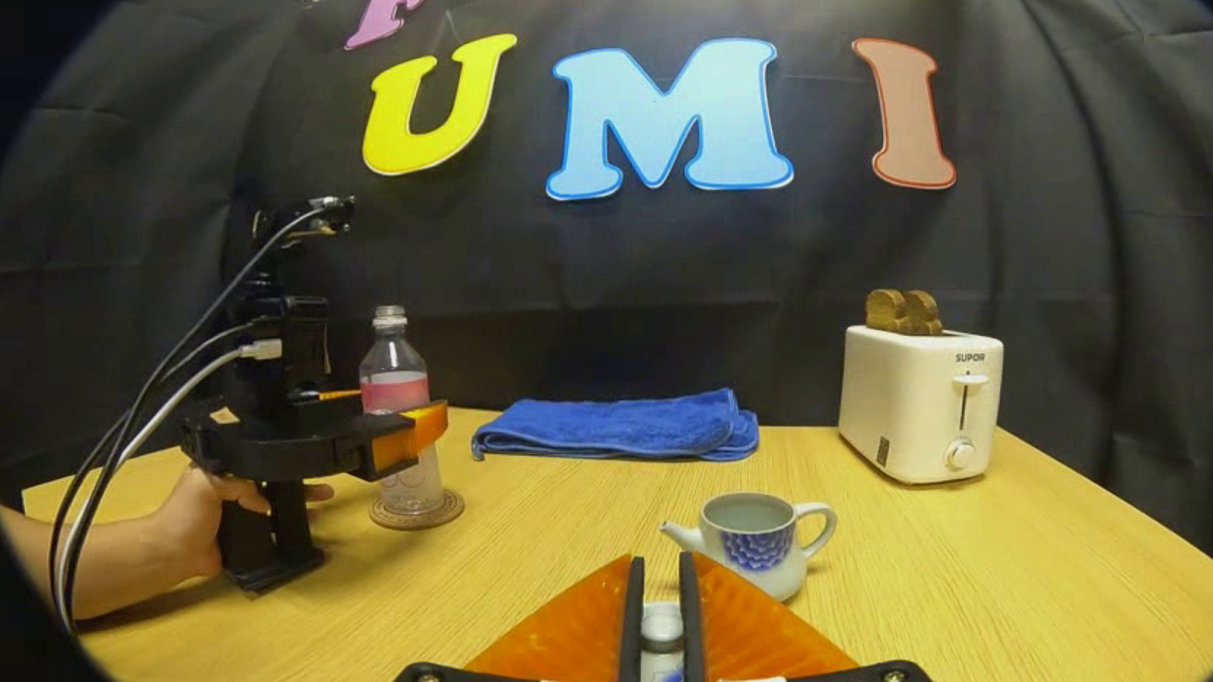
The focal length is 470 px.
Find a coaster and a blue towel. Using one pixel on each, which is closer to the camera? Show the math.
Coaster: at (450, 508), depth ≈ 36.6 cm
Blue towel: at (670, 428), depth ≈ 55.7 cm
Depths: 36.6 < 55.7
Closer: coaster
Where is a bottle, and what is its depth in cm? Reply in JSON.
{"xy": [391, 365], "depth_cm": 32.4}
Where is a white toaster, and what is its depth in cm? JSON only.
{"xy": [923, 380], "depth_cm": 38.8}
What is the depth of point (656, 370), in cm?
66.0
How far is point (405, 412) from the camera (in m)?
0.32
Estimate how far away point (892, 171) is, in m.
0.57
